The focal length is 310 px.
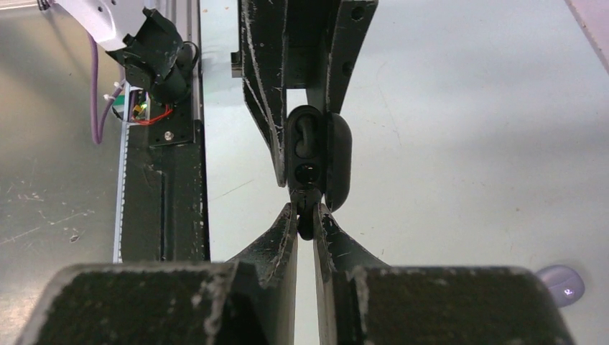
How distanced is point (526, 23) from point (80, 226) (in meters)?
0.839

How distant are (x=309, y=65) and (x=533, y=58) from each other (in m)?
0.552

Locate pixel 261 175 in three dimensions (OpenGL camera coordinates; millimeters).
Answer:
(-70, -2, -477)

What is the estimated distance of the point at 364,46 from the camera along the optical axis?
0.560 m

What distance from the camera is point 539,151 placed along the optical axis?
48.4 cm

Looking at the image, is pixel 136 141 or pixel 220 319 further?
pixel 136 141

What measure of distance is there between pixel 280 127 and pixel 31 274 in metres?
0.468

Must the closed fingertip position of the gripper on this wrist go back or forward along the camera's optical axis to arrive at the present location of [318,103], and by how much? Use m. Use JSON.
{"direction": "forward", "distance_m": 0.053}

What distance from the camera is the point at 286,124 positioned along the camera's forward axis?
194mm

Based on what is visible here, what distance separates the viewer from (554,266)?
1.346ft

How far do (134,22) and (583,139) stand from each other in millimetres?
681

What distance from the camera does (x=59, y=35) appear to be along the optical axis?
22.80 inches

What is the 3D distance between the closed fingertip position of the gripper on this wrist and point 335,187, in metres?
0.043

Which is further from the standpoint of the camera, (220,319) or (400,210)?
(400,210)

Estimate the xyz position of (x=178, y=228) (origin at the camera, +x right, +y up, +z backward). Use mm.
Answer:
(-187, -79, -447)

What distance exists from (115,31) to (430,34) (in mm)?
508

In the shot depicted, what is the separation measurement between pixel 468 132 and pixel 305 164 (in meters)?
0.403

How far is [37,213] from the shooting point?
45.8cm

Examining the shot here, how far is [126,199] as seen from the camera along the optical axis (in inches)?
18.17

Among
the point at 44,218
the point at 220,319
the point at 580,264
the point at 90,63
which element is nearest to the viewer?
the point at 220,319

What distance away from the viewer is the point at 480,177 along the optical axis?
0.470 meters

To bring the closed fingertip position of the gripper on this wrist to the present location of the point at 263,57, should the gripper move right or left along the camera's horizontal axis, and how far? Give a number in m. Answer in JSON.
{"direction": "left", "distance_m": 0.024}

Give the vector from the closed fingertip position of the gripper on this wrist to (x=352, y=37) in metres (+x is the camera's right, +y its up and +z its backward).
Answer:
(0.026, 0.093, -0.022)

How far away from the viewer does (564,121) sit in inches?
19.77

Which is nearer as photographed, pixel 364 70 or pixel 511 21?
pixel 364 70

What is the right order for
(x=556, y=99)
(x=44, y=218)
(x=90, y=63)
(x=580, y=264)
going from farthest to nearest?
(x=90, y=63) > (x=556, y=99) > (x=44, y=218) > (x=580, y=264)

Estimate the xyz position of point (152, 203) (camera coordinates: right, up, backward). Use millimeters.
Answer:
(-231, -44, -459)
